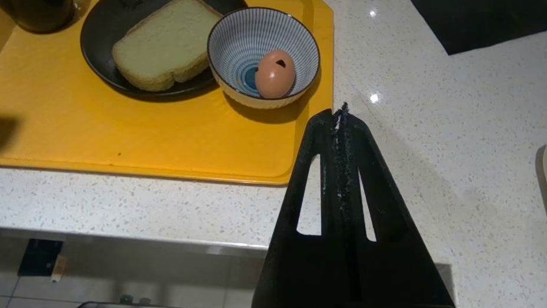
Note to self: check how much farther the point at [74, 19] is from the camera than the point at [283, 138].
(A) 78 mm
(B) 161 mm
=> A
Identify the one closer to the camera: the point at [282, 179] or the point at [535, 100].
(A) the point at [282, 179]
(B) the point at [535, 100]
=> A
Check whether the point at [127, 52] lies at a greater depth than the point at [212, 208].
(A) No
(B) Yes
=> B
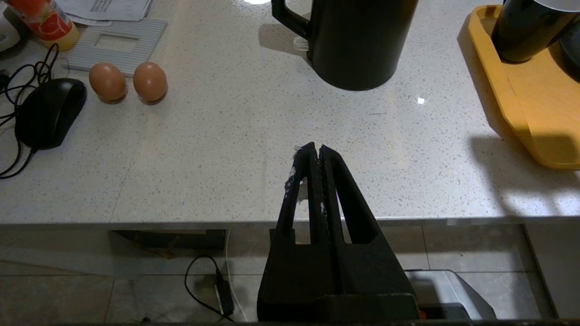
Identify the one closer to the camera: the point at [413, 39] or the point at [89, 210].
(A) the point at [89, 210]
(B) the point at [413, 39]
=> A
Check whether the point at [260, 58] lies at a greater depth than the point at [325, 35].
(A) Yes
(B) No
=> A
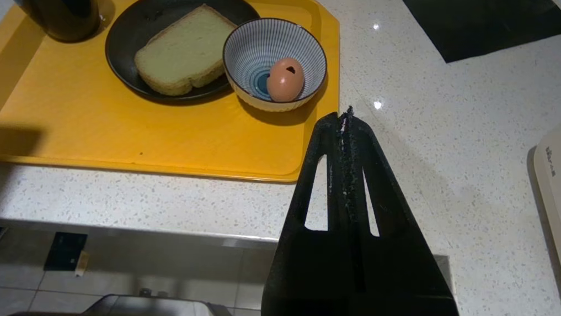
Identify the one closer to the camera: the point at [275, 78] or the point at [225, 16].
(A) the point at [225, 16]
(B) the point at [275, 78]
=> B
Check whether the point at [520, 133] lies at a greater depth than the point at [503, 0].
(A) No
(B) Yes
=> A
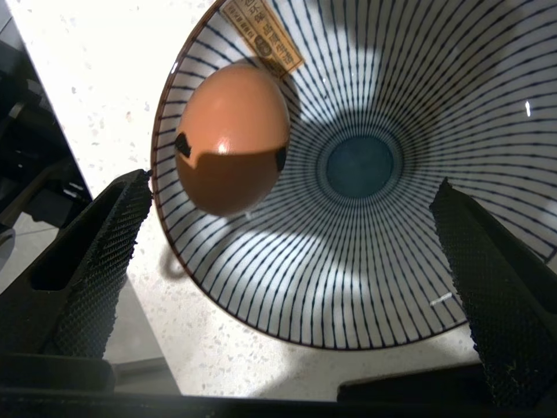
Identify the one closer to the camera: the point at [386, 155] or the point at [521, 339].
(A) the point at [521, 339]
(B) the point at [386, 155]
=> A
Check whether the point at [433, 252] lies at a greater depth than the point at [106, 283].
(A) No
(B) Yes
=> B
